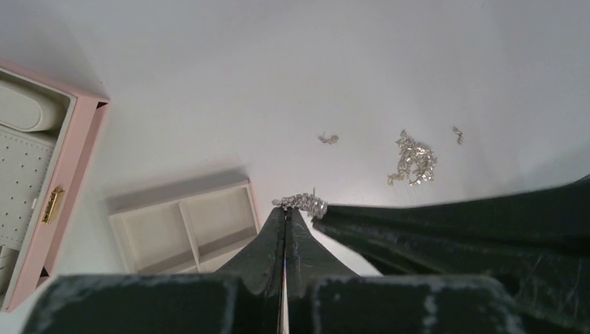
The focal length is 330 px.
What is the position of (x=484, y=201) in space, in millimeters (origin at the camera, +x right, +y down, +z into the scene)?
(72, 13, 126)

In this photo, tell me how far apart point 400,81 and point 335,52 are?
0.098 meters

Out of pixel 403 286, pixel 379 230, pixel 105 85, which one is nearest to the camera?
pixel 403 286

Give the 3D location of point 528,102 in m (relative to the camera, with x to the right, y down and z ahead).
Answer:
(0.340, -0.094, 0.487)

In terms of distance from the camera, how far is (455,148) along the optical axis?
475 millimetres

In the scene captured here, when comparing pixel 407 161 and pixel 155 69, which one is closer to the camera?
pixel 155 69

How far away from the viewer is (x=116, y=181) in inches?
15.54

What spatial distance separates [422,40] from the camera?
44.4 cm

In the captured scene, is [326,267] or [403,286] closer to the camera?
[403,286]

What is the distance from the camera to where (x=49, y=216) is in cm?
31.6

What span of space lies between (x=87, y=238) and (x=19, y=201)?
104 mm

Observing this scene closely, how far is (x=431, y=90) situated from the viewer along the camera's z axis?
456 mm

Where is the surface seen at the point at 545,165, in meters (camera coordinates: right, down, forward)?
(0.382, -0.002, 0.509)

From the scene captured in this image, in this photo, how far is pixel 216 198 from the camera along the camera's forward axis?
1.361 feet

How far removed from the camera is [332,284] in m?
0.033

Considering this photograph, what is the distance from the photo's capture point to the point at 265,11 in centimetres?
40.2

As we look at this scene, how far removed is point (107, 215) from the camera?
398 mm

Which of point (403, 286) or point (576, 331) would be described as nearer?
point (403, 286)

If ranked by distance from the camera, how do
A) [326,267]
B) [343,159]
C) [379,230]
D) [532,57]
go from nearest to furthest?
[326,267] < [379,230] < [343,159] < [532,57]

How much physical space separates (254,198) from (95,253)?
206 mm

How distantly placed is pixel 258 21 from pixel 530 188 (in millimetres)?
467

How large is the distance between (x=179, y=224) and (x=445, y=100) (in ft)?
1.283

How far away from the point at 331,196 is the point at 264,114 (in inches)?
5.54
